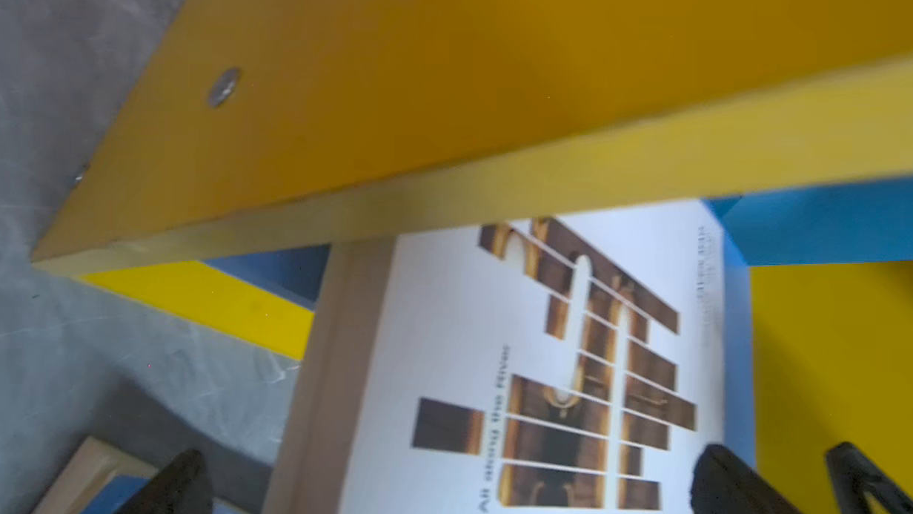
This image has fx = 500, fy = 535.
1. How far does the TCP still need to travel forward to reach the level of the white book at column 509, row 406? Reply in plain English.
The forward distance from the fingertips along the gripper's pointing direction to the white book at column 509, row 406 is 3.2 centimeters.
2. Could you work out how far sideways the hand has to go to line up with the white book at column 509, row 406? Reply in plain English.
To line the gripper up with the white book at column 509, row 406, it needs to move 1.5 centimeters to the right.
